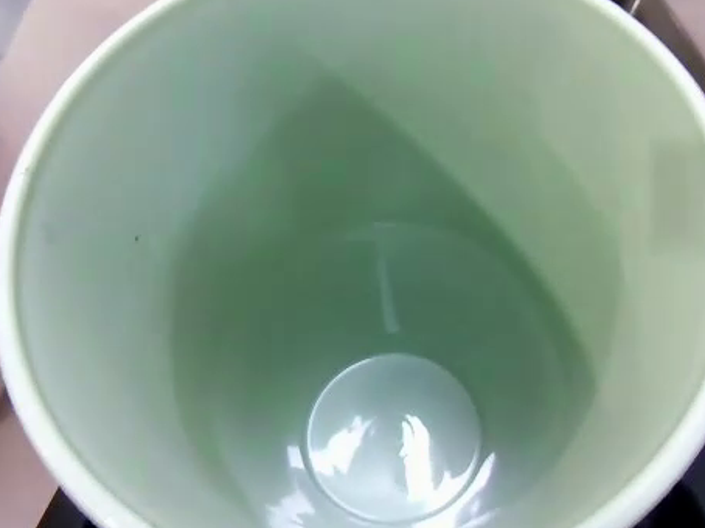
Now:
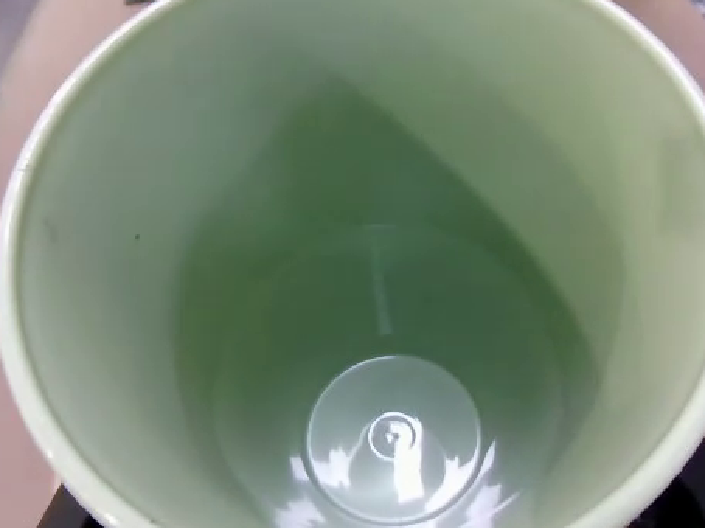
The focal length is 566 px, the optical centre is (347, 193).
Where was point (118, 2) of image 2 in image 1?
out of view
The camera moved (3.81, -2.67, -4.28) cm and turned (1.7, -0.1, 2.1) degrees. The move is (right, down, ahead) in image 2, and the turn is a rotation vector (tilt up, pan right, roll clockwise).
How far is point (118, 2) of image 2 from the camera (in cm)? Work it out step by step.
In image 1: out of view, so can't triangulate
Estimated depth ≈ 47.7 cm
